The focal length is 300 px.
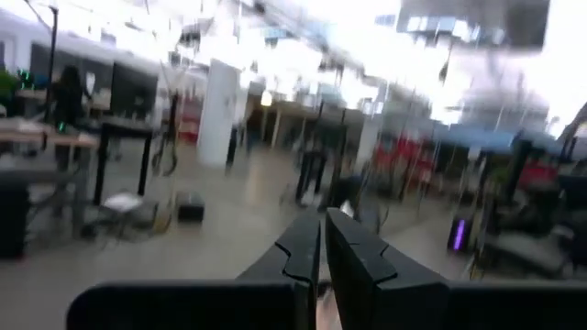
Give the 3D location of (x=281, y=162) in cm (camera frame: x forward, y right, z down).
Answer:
(530.1, -26.8, -9.5)

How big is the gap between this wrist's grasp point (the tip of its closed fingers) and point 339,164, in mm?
3743

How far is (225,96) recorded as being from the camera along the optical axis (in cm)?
480.0

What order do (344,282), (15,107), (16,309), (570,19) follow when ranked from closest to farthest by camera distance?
(344,282) → (16,309) → (15,107) → (570,19)

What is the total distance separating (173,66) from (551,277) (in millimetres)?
4377

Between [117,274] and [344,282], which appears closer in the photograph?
[344,282]

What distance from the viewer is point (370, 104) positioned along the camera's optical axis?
14.923ft

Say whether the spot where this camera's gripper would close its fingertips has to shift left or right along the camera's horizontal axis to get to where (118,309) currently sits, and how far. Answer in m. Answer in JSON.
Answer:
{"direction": "left", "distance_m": 0.032}

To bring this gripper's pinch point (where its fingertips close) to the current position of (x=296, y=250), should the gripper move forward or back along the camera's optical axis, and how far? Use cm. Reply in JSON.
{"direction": "back", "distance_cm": 3.8}

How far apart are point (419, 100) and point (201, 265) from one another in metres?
3.668

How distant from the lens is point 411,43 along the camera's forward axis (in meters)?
4.202

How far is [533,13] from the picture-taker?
3669mm

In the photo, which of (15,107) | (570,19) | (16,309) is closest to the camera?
(16,309)

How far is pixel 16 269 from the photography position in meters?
1.978

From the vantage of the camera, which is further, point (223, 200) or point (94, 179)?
point (223, 200)

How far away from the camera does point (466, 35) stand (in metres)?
3.960

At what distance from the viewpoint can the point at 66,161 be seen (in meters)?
2.366

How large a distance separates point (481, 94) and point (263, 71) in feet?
10.686

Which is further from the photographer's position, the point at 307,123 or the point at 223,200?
the point at 307,123

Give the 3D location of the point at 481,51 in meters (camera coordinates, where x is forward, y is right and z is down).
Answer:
(3.943, 2.479, -1.560)

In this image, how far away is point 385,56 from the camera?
4.343 meters

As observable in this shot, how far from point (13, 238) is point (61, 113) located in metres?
1.129

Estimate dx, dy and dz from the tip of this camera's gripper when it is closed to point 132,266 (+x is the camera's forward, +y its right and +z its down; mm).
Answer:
(2072, -1222, 709)

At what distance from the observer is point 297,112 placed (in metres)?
5.001

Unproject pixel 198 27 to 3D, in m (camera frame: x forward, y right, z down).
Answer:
(4.073, -1.347, -1.947)

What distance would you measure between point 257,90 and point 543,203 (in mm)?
4874

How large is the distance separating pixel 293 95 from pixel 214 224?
107.18 inches
